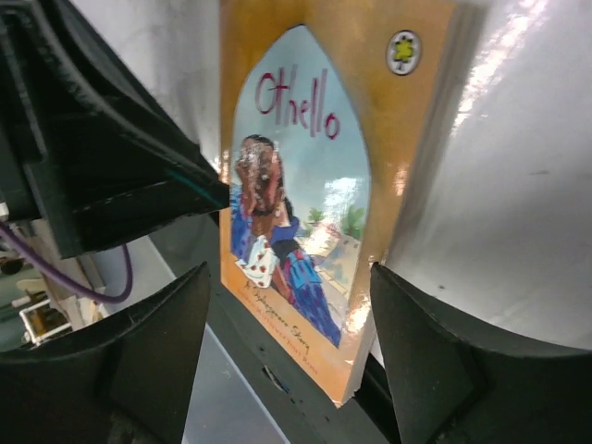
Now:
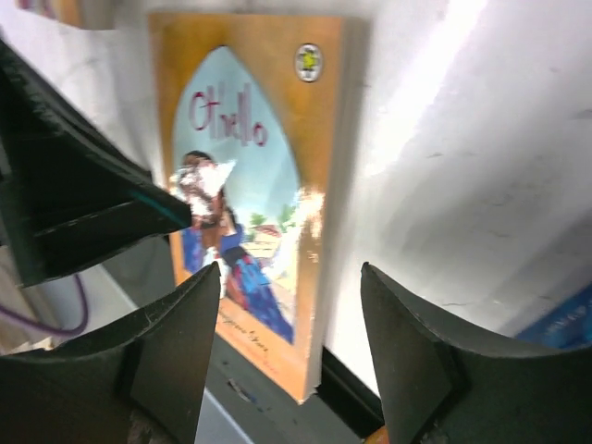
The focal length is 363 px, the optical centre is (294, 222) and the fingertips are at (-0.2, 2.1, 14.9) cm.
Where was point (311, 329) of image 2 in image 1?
[359, 336]
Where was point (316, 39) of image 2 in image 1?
[417, 26]
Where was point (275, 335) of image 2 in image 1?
[320, 334]
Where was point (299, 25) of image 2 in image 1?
[398, 8]
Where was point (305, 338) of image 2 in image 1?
[352, 343]
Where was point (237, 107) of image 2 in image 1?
[309, 94]
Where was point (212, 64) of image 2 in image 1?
[287, 44]
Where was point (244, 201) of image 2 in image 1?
[304, 195]
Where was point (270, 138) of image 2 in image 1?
[343, 131]
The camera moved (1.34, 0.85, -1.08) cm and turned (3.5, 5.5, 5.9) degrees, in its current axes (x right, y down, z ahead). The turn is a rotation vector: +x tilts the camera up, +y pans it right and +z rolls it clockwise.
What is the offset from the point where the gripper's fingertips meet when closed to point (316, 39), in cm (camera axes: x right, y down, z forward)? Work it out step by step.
In image 1: (417, 26)
Lens distortion: small
Corrected for the turn = (417, 26) rotated by (-3.5, -5.5, -5.9) degrees = (358, 49)
Parallax in x = 358 - 316 = 42 px
Pixels from centre = 358 - 294 = 64 px
Depth = (focal length * move right - pixels from centre * move ahead) / parallax = (363 * 1.34 - 64 * (-1.08)) / 42 = (486.42 - (-69.12)) / 42 = 555.54 / 42 = 13.2 cm
Right of the camera = (x - centre x) * depth / focal length = (316 - 294) * 13.2 / 363 = 0.8 cm
Down from the camera = (y - centre y) * depth / focal length = (39 - 222) * 13.2 / 363 = -6.7 cm
From the fingertips = (right, down, depth) - fingertips = (0.8, -6.7, 13.2) - (-0.2, 2.1, 14.9) = (1.0, -8.8, -1.7) cm
Between the fingers? no
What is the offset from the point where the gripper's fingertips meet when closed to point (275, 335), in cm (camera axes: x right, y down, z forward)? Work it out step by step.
In image 1: (320, 334)
Lens distortion: small
Corrected for the turn = (320, 334) rotated by (-3.5, -5.5, -5.9) degrees = (298, 357)
Parallax in x = 298 - 275 = 23 px
Pixels from centre = 298 - 294 = 4 px
Depth = (focal length * move right - pixels from centre * move ahead) / parallax = (363 * 1.34 - 4 * (-1.08)) / 23 = (486.42 - (-4.32)) / 23 = 490.74 / 23 = 21.3 cm
Right of the camera = (x - centre x) * depth / focal length = (275 - 294) * 21.3 / 363 = -1.1 cm
Down from the camera = (y - centre y) * depth / focal length = (335 - 222) * 21.3 / 363 = 6.6 cm
From the fingertips = (right, down, depth) - fingertips = (-1.1, 6.6, 21.3) - (-0.2, 2.1, 14.9) = (-0.9, 4.5, 6.4) cm
Between the fingers? no
